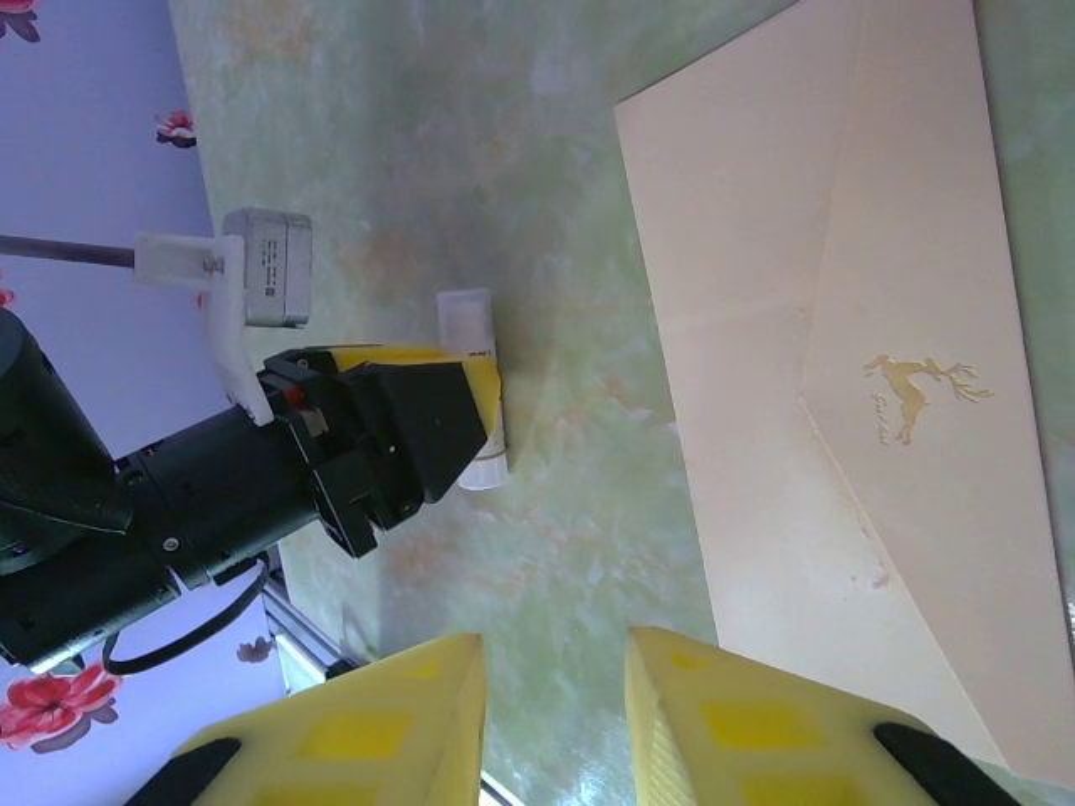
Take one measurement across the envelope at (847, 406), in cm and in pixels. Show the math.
Actual span ≈ 10.7 cm
Edges: (681, 433), (1026, 379)
Span in the image = √((1026 − 681)² + (433 − 379)²) = 349 px
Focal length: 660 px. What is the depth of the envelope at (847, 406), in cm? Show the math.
Depth = focal length × actual span ÷ span in the image = 660 × 10.7 ÷ 349 = 20.2 cm
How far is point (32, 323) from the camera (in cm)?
61.1
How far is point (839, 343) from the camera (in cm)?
19.0
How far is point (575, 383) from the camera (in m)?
0.284
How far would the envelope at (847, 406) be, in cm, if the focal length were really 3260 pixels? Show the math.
Depth = focal length × actual span ÷ span in the image = 3260 × 10.7 ÷ 349 = 99.9 cm
